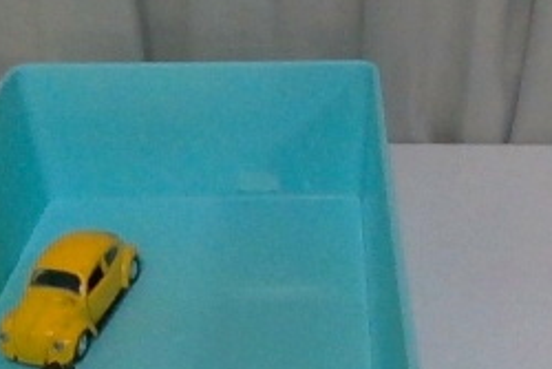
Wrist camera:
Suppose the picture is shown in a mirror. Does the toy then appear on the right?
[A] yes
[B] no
A

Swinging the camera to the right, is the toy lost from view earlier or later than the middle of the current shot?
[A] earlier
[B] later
A

